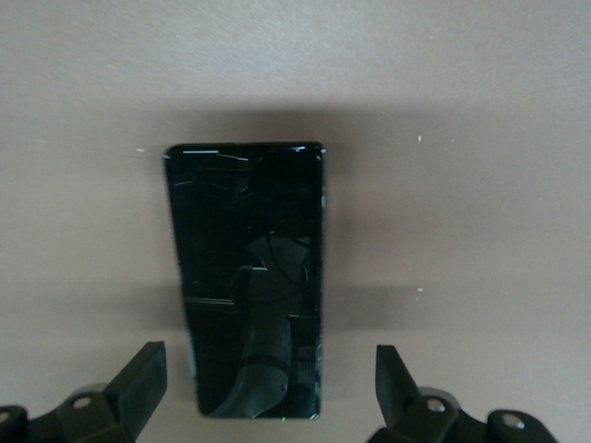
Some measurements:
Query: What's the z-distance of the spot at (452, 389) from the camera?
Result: 217 millimeters
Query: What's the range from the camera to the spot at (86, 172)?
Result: 166 millimeters
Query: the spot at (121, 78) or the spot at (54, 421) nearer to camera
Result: the spot at (54, 421)
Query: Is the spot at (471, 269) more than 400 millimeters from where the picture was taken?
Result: nope
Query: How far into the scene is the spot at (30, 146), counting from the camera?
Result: 161 millimeters
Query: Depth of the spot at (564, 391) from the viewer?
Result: 218 millimeters
